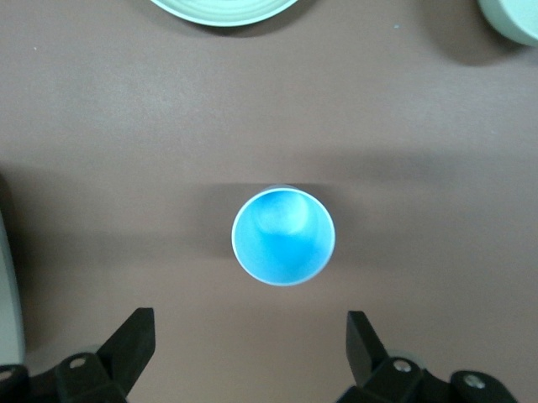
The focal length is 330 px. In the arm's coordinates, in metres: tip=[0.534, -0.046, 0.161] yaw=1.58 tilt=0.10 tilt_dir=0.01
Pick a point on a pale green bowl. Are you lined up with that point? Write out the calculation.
Pale green bowl: pixel (215, 13)
Going straight down, the gripper lands at: (260, 246)
Offset right in the image: about -0.033 m
Offset up in the image: about 0.202 m
Image right, in the arm's axes = (cos(yaw), sin(yaw)) = (cos(1.58), sin(1.58)) = (-0.009, 1.000)
Image up, in the arm's axes = (-sin(yaw), cos(yaw)) = (-1.000, -0.009)
Move = offset right * image right + offset up * image up = -0.033 * (-0.009, 1.000) + 0.202 * (-1.000, -0.009) = (-0.202, -0.035) m
Target = tip + move = (0.534, -0.046) + (-0.202, -0.035) = (0.332, -0.081) m
Length of the move = sqrt((-0.202)^2 + (-0.035)^2) = 0.205 m
Lined up (within 0.02 m)? 0.205 >= 0.02, so no
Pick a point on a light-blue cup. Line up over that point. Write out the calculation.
Light-blue cup: pixel (282, 230)
Going straight down, the gripper lands at: (260, 246)
Offset right in the image: about 0.022 m
Offset up in the image: about 0.006 m
Image right, in the arm's axes = (cos(yaw), sin(yaw)) = (cos(1.58), sin(1.58)) = (-0.009, 1.000)
Image up, in the arm's axes = (-sin(yaw), cos(yaw)) = (-1.000, -0.009)
Move = offset right * image right + offset up * image up = 0.022 * (-0.009, 1.000) + 0.006 * (-1.000, -0.009) = (-0.006, 0.022) m
Target = tip + move = (0.534, -0.046) + (-0.006, 0.022) = (0.528, -0.024) m
Length of the move = sqrt((-0.006)^2 + 0.022^2) = 0.023 m
Lined up already (within 0.02 m)? 0.023 >= 0.02, so no
